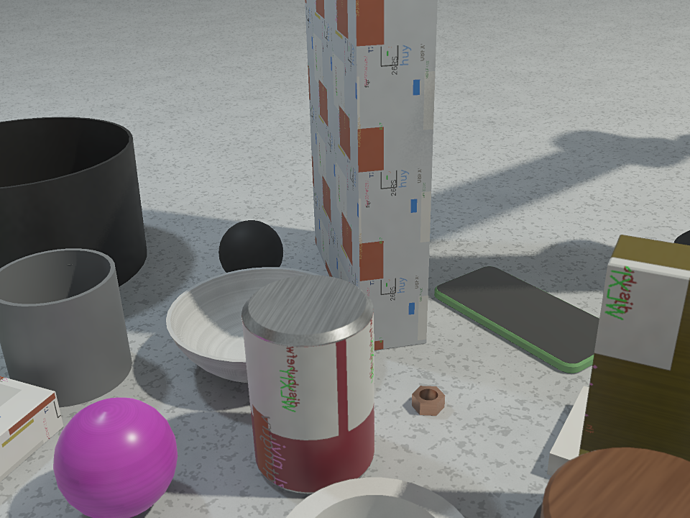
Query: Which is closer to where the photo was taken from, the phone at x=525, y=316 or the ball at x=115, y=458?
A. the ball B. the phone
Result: A. the ball
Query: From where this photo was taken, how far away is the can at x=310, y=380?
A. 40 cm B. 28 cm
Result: A. 40 cm
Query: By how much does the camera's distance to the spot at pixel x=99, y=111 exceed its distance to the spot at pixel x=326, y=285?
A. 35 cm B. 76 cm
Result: B. 76 cm
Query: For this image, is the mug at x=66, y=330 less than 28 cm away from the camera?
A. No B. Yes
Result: A. No
